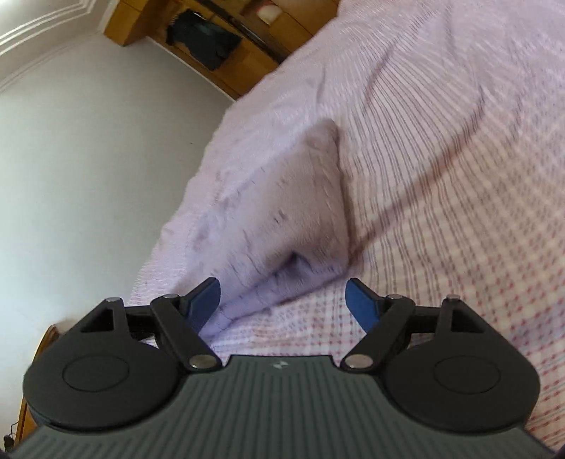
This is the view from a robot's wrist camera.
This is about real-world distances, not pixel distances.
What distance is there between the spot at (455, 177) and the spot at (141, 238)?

2057 millimeters

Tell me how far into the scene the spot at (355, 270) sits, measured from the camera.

264 millimeters

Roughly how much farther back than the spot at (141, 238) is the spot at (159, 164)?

380 millimeters

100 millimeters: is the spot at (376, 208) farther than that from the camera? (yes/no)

yes

